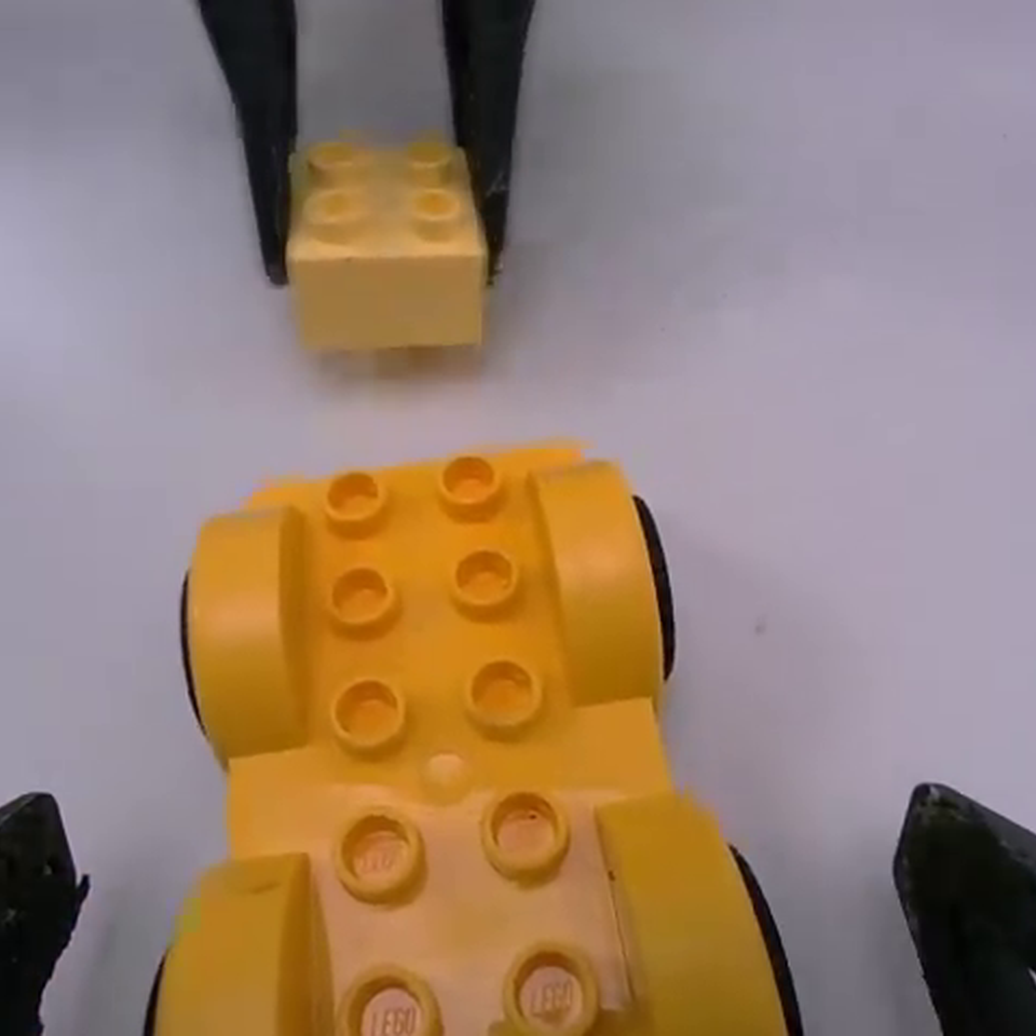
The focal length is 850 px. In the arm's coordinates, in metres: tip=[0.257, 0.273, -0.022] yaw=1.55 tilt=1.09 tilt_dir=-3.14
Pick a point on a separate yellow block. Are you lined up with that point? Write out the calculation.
Separate yellow block: at (387, 247)
Where the gripper would land if lowered straight down: (485, 838)
Offset right in the image ≈ -0.015 m
Offset up in the image ≈ 0.092 m
Image right, in the arm's axes = (cos(yaw), sin(yaw)) = (cos(1.55), sin(1.55)) = (0.021, 1.000)
Image up, in the arm's axes = (-sin(yaw), cos(yaw)) = (-1.000, 0.021)
Move = offset right * image right + offset up * image up = -0.015 * (0.021, 1.000) + 0.092 * (-1.000, 0.021) = (-0.092, -0.013) m
Target = tip + move = (0.257, 0.273) + (-0.092, -0.013) = (0.165, 0.260) m
Distance to move = sqrt((-0.092)^2 + (-0.013)^2) = 0.093 m
Lined up (within 0.02 m)? 0.093 >= 0.02, so no
